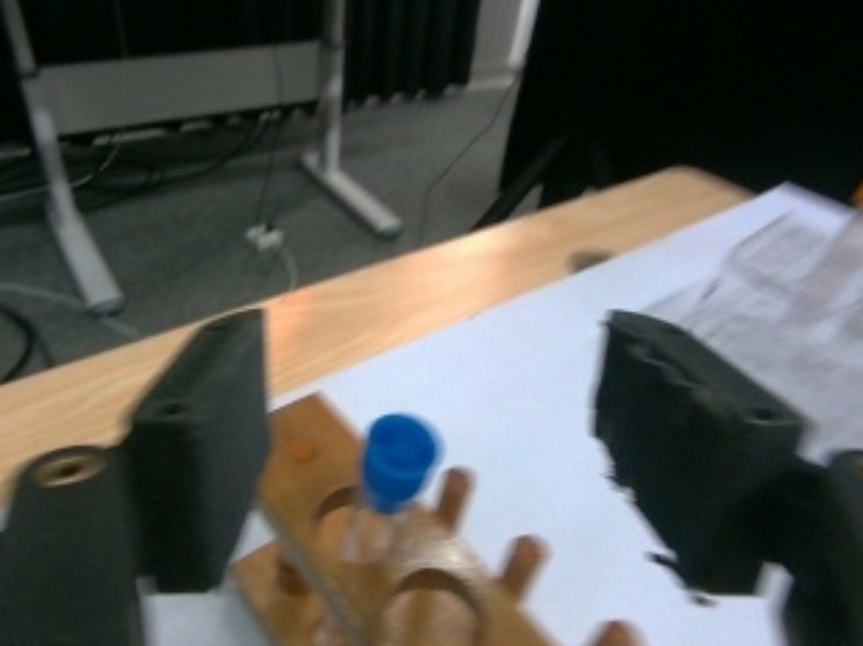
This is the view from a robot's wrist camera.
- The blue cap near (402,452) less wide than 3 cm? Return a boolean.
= true
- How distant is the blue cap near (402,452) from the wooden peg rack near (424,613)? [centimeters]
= 4.0
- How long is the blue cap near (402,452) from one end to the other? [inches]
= 0.8
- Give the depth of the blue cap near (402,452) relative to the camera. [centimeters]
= 12.7
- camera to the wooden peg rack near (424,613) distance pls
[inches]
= 5.4
